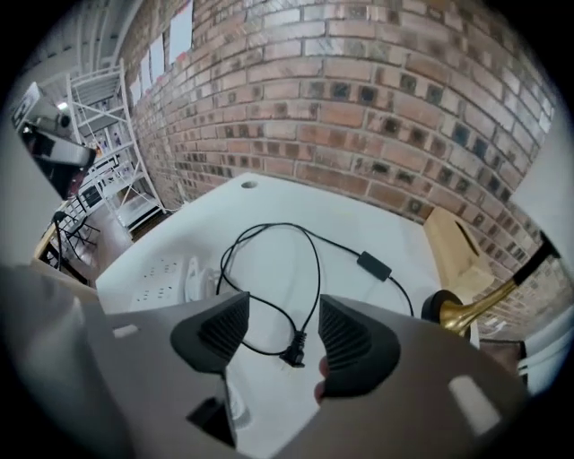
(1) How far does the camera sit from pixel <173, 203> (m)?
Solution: Its depth is about 1.22 m.
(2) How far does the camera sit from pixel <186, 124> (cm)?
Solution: The camera is 50 cm from pixel <186, 124>.
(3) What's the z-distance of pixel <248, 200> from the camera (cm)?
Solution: It's roughly 37 cm from the lens.
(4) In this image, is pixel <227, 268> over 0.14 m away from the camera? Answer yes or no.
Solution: Yes
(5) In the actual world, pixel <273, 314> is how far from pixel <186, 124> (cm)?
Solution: 88 cm or so.
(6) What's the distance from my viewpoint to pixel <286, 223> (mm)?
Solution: That's 298 mm.
